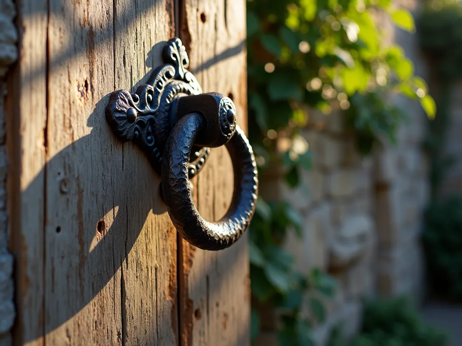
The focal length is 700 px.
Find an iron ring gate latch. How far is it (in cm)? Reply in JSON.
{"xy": [187, 145], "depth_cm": 53.1}
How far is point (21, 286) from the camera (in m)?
0.48
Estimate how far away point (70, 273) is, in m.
0.50
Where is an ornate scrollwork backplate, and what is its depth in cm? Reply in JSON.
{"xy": [155, 107], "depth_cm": 55.2}
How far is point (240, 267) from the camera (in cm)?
65.4
